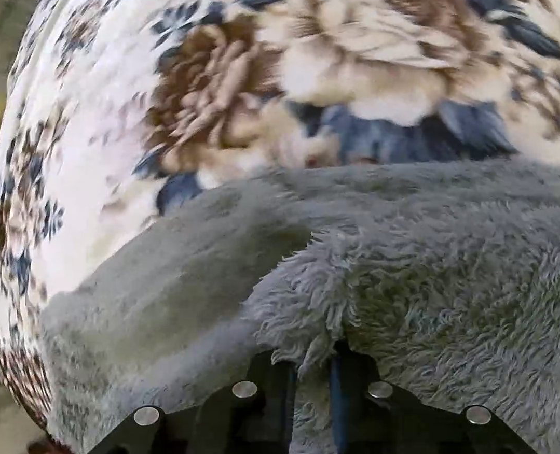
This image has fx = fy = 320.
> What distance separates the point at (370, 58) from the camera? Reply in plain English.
The distance from the camera to the point at (370, 58) is 15.3 cm.
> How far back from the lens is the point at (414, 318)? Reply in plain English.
From where the picture was taken, the point at (414, 318) is about 10.4 cm away.
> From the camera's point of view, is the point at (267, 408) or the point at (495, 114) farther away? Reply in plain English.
When the point at (495, 114) and the point at (267, 408) are compared by camera distance, the farther is the point at (495, 114).
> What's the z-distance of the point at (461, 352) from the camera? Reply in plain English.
The camera sees the point at (461, 352) at a depth of 9.8 cm.
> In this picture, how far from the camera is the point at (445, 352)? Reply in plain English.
The distance from the camera to the point at (445, 352) comes out to 10.0 cm.
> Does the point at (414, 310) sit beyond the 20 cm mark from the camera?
nope
